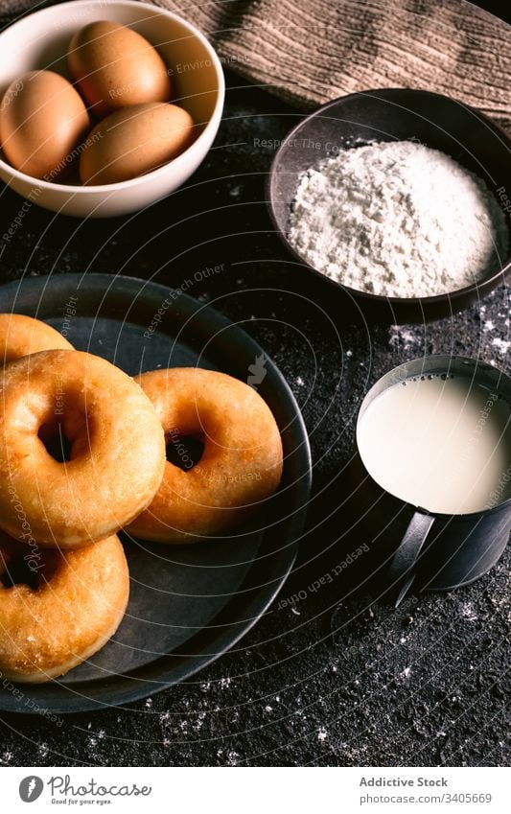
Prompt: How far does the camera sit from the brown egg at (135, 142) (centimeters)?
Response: 68.3

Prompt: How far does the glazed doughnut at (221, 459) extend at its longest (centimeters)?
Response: 7.3

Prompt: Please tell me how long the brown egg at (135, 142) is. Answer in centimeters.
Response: 6.0

